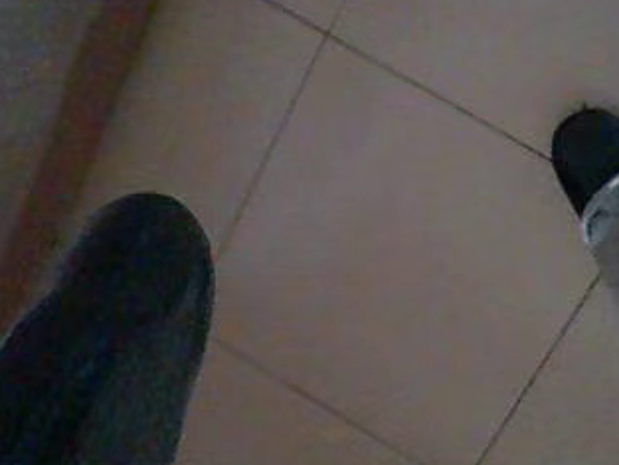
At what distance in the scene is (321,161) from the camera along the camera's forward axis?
0.67 meters

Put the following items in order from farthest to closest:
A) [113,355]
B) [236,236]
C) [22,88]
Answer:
[236,236] > [22,88] > [113,355]

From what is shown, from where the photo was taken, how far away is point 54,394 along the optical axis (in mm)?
66

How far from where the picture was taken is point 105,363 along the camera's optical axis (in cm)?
7.1

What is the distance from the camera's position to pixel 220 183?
699 millimetres

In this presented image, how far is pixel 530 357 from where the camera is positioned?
649 mm

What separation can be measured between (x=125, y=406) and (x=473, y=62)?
1.914 ft

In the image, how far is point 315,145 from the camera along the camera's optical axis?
0.67 meters

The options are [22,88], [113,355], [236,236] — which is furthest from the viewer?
[236,236]

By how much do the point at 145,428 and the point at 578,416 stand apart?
63.3 centimetres

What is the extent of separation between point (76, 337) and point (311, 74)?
602mm

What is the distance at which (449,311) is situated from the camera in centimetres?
66.3

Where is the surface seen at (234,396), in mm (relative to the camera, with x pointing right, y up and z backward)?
(-66, -149, -736)

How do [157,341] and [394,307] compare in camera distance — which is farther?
[394,307]

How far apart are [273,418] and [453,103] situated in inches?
12.80

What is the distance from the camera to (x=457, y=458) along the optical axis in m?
0.69

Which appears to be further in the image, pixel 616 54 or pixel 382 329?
pixel 382 329

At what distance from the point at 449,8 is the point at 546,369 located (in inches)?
12.02

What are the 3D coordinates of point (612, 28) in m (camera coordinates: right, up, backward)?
(0.231, 0.156, -0.580)

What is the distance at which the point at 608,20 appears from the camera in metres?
0.58

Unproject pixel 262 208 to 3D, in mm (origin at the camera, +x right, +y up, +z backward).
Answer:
(-39, 20, -694)

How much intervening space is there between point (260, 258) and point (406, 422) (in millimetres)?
193

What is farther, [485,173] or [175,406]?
[485,173]
